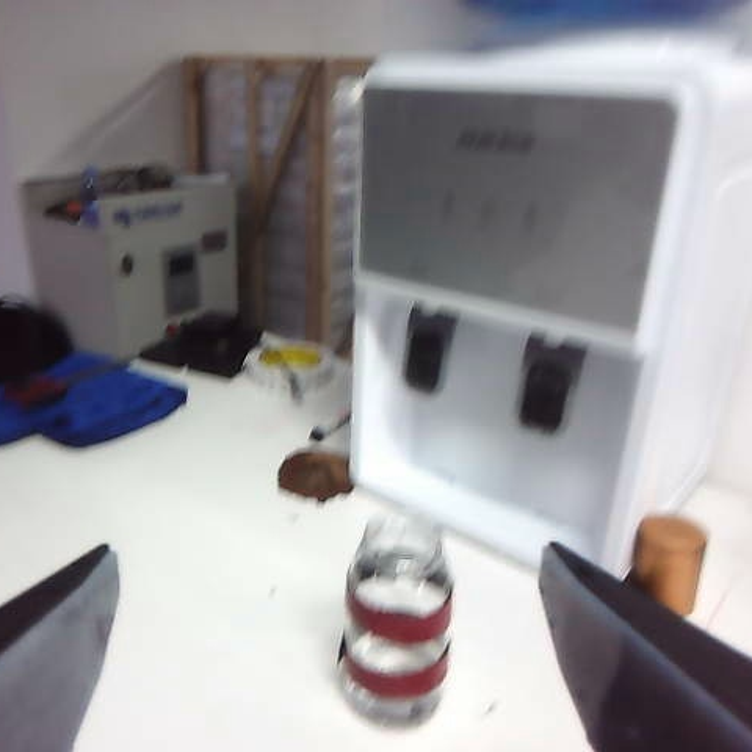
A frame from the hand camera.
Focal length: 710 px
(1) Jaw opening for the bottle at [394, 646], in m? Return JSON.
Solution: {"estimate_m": 0.059}
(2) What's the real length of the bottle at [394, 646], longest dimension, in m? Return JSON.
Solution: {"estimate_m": 0.125}
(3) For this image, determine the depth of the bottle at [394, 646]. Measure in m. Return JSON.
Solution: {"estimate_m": 0.411}
